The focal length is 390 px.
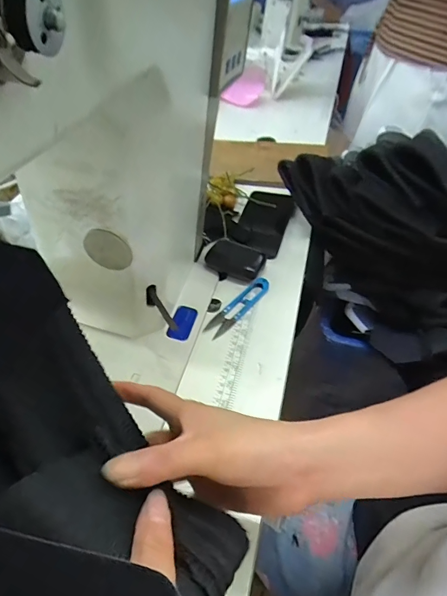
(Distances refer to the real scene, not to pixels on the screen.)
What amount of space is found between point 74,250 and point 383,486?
33.3cm

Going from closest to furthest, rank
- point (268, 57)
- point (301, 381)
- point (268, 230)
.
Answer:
point (268, 230)
point (301, 381)
point (268, 57)

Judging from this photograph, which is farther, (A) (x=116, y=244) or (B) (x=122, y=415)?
(A) (x=116, y=244)

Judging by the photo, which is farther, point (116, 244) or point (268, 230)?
point (268, 230)

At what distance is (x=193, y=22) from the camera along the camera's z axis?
1.173ft

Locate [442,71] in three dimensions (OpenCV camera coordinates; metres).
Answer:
(0.641, -0.662, 1.160)

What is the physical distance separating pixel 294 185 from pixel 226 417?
1.550ft

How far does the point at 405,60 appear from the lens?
4.089ft

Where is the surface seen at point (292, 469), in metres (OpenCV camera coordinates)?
(0.041, 0.103, 0.232)

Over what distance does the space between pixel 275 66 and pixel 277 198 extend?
0.637 m

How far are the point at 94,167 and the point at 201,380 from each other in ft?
0.826

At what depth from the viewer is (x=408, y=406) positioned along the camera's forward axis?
0.288 metres

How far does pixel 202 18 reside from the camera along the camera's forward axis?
35.3cm

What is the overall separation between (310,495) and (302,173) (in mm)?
496

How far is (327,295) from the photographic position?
760 mm

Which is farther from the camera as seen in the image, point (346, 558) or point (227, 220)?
point (227, 220)

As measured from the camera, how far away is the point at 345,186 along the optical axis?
0.596 metres

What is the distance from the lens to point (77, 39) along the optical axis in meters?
0.181

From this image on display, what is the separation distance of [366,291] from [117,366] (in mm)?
458

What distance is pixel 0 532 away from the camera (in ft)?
0.566

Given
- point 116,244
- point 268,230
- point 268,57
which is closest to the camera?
point 116,244

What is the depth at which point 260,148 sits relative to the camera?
892 mm

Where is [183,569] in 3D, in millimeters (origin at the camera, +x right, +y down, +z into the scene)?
(-21, 144, 206)
